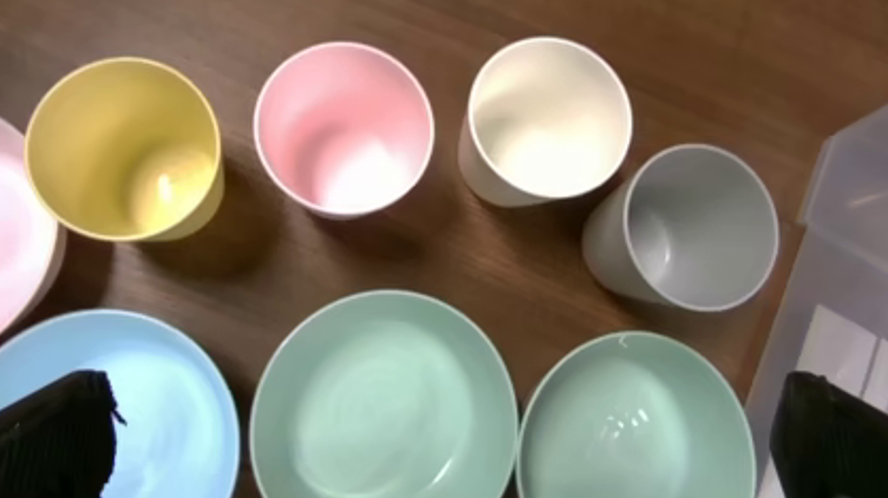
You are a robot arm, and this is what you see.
Which way, right or left, should you tell someone standing behind the camera and facing the same way to turn so the yellow cup is straight ahead?
left

From the camera's view, does the yellow cup add to the count of things on the gripper's left side?
yes

Would the part of the light blue bowl located at (x=172, y=486) be in the half of this photo touching the neighbouring image if the neighbour went on the left?
yes

